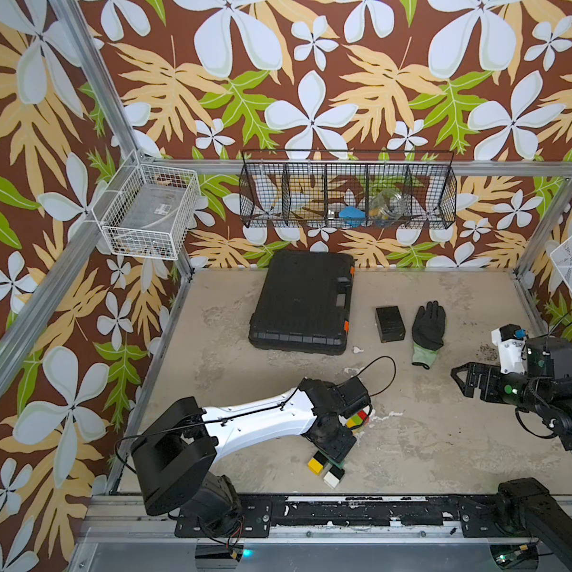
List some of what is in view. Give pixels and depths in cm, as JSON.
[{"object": "black green work glove", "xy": [428, 328], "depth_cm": 105.9}, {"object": "black base rail", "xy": [221, 516], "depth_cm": 64.3}, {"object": "small black battery box", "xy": [391, 329], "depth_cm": 101.3}]
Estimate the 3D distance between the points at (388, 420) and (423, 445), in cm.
10.2
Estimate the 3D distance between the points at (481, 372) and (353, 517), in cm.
42.8
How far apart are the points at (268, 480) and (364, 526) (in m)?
0.24
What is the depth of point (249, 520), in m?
0.75
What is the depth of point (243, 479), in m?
0.81
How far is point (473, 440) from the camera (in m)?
0.86
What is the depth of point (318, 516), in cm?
76.4
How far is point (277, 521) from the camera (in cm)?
75.7
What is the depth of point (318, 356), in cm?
102.2
